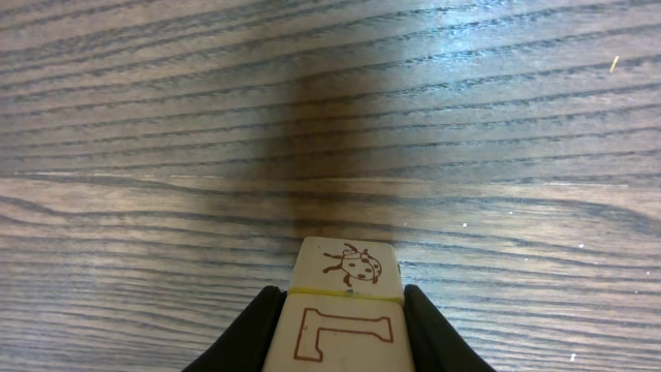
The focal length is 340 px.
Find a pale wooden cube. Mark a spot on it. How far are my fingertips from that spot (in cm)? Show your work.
Where the fingertips would meet: at (328, 305), depth: about 9.5 cm
Pale wooden cube: at (341, 334), depth: about 7.3 cm
Forward = object depth - fingertip depth = 7.3 - 9.5 = -2.2 cm
Right of the fingertips: about 0.3 cm
Down from the fingertips: about -0.2 cm
Distance = sqrt(forward^2 + right^2 + down^2) = sqrt((-2.2)^2 + 0.3^2 + (-0.2)^2) = 2.2 cm
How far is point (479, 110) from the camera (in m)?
0.098
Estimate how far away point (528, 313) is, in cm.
11.4
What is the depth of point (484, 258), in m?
0.110
